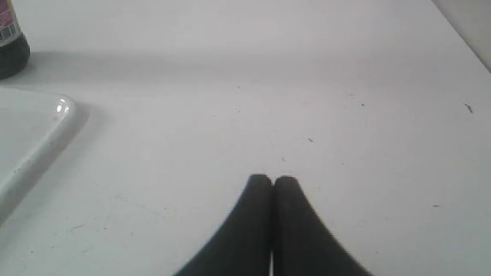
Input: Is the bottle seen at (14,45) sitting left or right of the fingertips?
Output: The bottle seen at (14,45)? left.
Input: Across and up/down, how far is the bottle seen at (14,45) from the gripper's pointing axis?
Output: You'd move 25.3 centimeters to the left and 3.0 centimeters down.
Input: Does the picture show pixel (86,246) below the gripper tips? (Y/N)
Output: Y.
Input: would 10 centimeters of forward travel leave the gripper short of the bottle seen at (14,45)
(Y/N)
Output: Y
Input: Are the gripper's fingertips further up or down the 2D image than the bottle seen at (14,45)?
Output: The gripper's fingertips are further down in the 2D image.
